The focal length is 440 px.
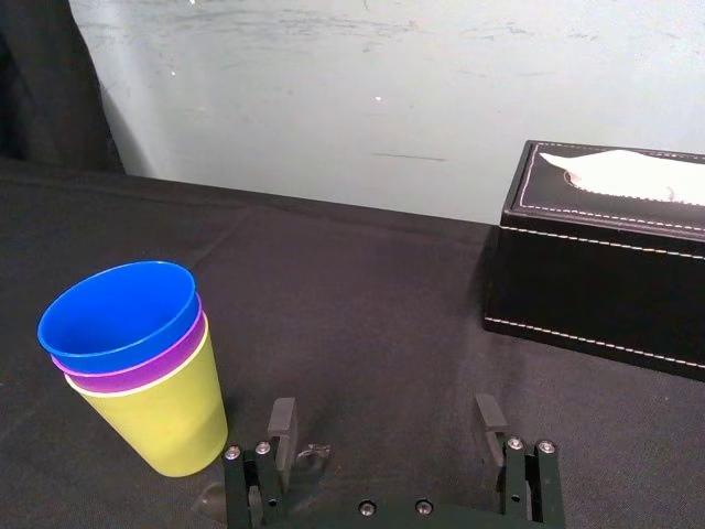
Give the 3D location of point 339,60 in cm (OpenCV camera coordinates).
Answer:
(-2.6, -32.0, 65.3)

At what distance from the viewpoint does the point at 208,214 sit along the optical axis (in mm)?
475

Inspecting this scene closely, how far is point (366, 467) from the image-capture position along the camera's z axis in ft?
0.759

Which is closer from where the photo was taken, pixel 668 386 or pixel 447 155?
pixel 668 386

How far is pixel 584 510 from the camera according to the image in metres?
0.207

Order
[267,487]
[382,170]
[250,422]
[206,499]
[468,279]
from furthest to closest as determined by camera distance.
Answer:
[382,170] → [468,279] → [250,422] → [206,499] → [267,487]

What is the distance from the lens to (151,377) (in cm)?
17.7

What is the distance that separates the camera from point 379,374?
28.3 cm

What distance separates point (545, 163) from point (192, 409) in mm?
269

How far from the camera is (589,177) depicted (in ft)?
0.911

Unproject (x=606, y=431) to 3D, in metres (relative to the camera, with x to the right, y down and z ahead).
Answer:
(0.140, 0.090, 0.240)

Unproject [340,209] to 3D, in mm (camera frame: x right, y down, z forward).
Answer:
(-17, -66, 463)

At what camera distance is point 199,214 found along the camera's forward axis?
18.76 inches

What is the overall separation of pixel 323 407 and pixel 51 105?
755mm

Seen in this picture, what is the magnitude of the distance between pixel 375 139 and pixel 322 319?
453 mm

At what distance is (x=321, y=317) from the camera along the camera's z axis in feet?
1.081

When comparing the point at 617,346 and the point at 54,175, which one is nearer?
the point at 617,346

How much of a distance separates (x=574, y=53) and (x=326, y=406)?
52.6 centimetres

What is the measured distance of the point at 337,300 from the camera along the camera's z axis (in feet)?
1.133

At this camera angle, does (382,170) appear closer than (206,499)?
No

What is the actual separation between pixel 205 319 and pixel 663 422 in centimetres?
25.6

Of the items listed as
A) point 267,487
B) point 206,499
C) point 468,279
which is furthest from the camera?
point 468,279

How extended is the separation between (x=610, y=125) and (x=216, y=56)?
61.9cm
